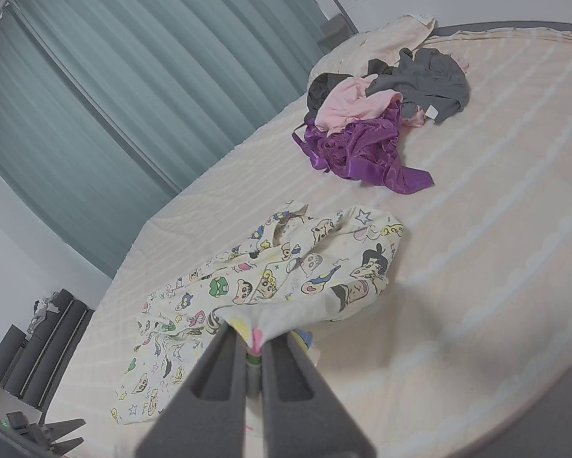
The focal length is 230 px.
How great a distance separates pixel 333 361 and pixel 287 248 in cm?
20.4

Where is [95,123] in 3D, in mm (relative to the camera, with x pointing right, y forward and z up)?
(-1479, 1269, 792)

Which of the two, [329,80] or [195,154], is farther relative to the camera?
[195,154]

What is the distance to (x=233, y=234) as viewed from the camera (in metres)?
0.588

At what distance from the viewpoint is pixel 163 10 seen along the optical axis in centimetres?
94.5

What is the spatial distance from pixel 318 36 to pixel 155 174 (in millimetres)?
1674

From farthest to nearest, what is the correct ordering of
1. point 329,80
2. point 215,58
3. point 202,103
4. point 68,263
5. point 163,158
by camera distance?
1. point 68,263
2. point 163,158
3. point 202,103
4. point 215,58
5. point 329,80

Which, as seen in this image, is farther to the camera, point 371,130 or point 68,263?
point 68,263

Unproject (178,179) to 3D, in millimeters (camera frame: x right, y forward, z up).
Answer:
(-871, 1685, 385)

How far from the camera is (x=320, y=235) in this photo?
0.363 metres

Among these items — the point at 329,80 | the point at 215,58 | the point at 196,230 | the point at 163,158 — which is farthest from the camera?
the point at 163,158

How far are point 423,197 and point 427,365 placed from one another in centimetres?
22.4

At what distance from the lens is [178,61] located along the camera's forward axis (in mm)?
1178

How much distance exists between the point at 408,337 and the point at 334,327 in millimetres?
87

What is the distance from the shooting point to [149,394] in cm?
33.0

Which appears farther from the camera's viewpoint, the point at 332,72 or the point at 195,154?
the point at 195,154

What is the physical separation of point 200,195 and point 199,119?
2.501 feet

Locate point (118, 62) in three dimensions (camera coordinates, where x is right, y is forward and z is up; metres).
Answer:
(-1.158, 1.068, 1.164)

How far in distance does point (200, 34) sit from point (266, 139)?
994 mm

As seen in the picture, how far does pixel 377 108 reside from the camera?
1.348 ft

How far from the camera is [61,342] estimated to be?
4.616ft

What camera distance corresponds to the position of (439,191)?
303 millimetres

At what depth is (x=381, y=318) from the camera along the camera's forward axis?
0.826 ft
